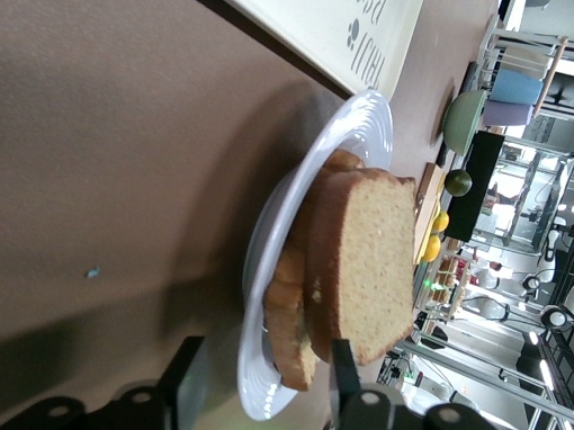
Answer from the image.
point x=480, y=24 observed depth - 35.3 inches
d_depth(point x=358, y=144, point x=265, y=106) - 3.0 inches
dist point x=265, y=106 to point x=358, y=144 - 3.8 inches
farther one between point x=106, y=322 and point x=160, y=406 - point x=106, y=322
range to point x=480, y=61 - 40.4 inches
